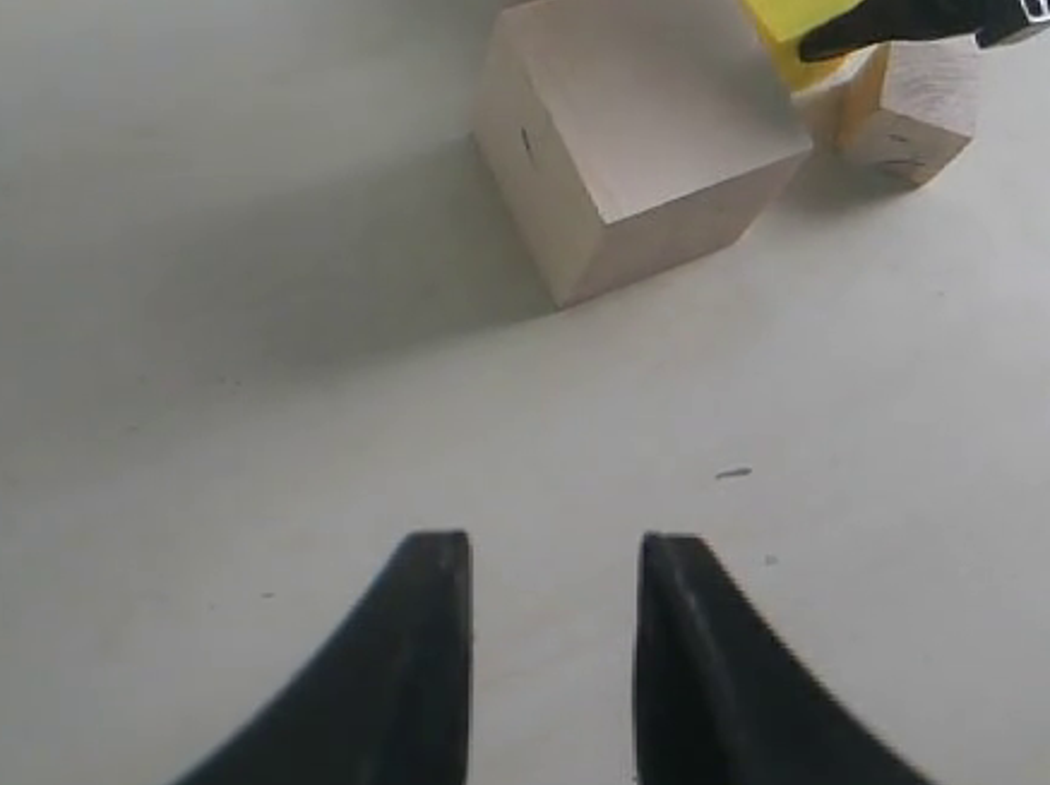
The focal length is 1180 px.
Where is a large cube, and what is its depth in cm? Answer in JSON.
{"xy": [637, 126], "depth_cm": 37.4}
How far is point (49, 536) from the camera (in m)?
0.376
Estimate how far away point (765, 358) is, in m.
0.440
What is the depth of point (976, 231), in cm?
47.5
